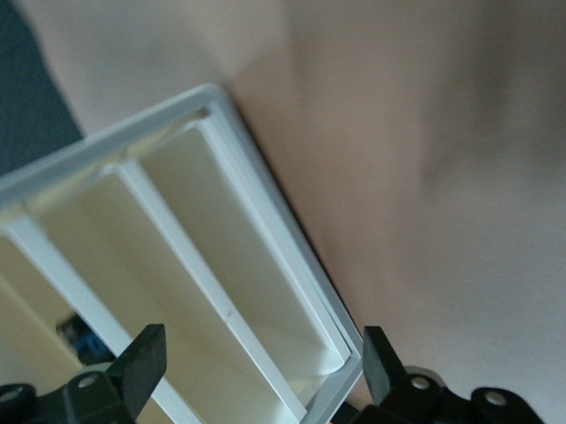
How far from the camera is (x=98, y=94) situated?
451mm

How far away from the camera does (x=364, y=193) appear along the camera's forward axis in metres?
0.222

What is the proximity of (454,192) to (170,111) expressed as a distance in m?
0.185

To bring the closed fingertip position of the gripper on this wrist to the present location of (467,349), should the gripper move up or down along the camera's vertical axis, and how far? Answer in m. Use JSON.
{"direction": "down", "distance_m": 0.029}

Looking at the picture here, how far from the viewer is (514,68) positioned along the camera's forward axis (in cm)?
13.1

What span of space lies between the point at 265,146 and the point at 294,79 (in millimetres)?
67

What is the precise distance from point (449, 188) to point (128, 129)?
19.3 cm

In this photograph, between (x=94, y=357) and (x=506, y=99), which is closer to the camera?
(x=506, y=99)

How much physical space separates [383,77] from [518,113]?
0.204 feet

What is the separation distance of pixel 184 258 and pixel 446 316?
0.591ft

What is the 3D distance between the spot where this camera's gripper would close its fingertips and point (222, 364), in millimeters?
291

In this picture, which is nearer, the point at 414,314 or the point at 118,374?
the point at 118,374

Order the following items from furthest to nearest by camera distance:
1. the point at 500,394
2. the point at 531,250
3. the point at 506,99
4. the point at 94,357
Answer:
the point at 94,357, the point at 531,250, the point at 506,99, the point at 500,394

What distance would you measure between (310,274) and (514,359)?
14.9 centimetres

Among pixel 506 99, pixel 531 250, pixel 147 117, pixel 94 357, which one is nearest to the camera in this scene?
pixel 506 99

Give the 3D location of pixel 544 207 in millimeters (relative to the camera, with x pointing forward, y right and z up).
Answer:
(150, 114, 4)

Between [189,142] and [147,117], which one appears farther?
[189,142]

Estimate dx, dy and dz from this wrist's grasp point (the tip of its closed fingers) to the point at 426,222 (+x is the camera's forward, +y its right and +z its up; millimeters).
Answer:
(35, 92, 59)

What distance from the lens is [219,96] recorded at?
0.251 metres

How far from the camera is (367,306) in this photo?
28.9 centimetres

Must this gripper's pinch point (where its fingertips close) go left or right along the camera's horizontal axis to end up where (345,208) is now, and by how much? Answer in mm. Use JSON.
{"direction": "right", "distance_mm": 52}

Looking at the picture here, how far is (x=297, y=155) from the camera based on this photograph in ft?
0.807

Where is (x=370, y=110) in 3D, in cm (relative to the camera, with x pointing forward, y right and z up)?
(18.5, 4.6, 5.7)

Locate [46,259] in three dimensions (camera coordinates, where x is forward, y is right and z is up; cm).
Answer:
(19.1, -13.5, -2.5)

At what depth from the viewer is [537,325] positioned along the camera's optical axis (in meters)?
0.184

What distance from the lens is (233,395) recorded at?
0.368 metres

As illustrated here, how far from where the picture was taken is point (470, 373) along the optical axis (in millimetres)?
243
